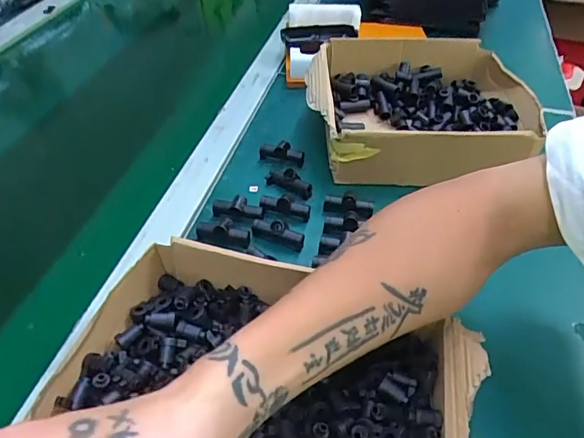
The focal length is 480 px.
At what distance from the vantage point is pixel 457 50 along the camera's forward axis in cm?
59.6

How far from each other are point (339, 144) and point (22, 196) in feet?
6.09

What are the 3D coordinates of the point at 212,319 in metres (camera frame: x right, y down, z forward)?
(-0.058, 0.073, 0.349)

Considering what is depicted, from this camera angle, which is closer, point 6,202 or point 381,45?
point 381,45

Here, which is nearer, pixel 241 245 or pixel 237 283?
pixel 237 283

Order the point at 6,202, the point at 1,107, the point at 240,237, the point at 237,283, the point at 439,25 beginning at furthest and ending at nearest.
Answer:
the point at 6,202 > the point at 1,107 > the point at 439,25 > the point at 240,237 > the point at 237,283

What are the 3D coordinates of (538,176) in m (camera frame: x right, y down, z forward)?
(0.154, -0.027, 0.299)

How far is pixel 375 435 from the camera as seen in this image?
0.28 metres

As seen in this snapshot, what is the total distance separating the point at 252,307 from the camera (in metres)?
0.35

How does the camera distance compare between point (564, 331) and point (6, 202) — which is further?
point (6, 202)

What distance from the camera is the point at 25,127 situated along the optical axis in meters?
1.60

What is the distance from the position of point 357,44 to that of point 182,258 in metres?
0.37

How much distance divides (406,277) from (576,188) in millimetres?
111

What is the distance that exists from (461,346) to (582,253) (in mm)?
93

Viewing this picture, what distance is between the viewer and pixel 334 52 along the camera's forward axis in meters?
0.58

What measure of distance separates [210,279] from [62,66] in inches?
53.27

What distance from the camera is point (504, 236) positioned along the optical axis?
0.30 metres

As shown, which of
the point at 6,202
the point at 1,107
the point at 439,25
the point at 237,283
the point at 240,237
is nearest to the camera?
the point at 237,283

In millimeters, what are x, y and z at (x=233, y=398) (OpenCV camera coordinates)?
(-25, 78, 208)

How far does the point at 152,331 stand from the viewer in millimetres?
333

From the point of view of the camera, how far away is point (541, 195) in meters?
0.30

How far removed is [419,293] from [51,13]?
0.88m

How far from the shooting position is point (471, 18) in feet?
2.50
